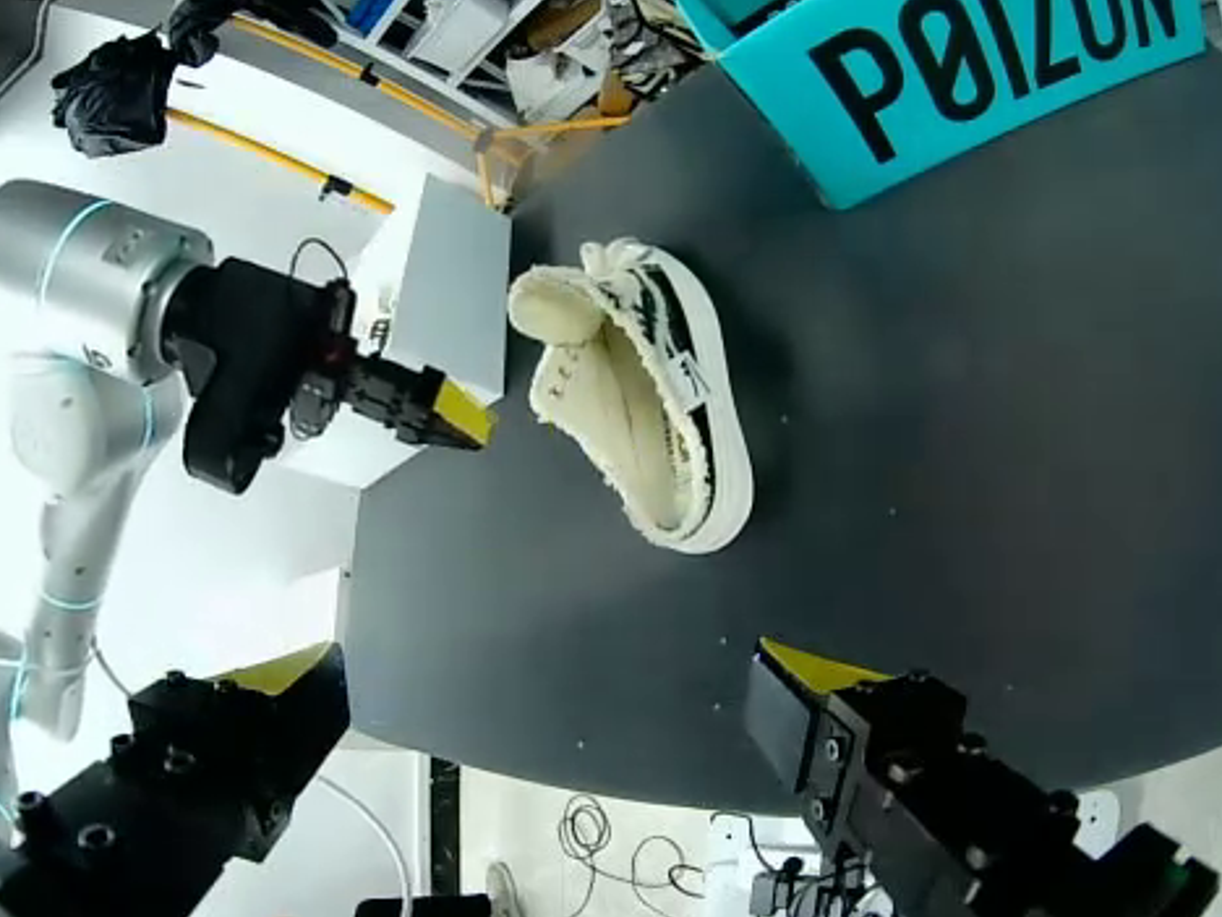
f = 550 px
### Judging by the image, how wide do you think the shoe at (x=620, y=374) is? (in centimetres) Answer in a sentence.
The shoe at (x=620, y=374) measures 12.3 centimetres across.

### At what distance from the camera does the shoe at (x=620, y=374) appear? (in centimetres) Answer in a sentence.
The distance between the camera and the shoe at (x=620, y=374) comes out to 37.6 centimetres.

